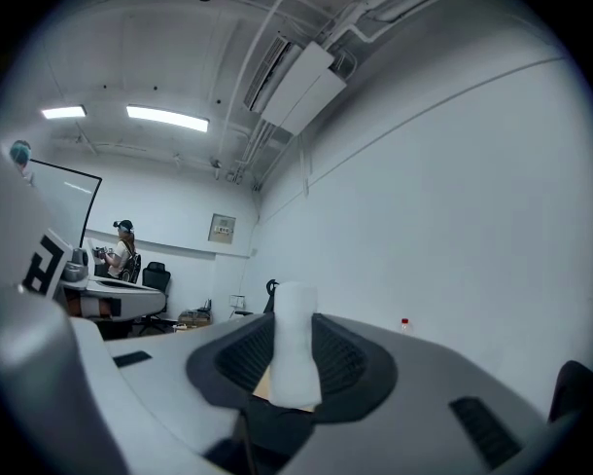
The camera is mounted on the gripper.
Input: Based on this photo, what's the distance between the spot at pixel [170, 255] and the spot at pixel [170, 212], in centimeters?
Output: about 84.4 cm
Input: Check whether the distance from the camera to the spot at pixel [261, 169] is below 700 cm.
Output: yes
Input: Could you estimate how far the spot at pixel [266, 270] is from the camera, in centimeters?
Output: about 223.2 cm
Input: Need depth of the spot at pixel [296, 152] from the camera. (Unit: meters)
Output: about 2.207 m
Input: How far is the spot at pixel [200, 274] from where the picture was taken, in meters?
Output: about 2.545 m
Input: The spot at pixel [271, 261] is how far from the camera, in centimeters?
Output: about 214.8 cm
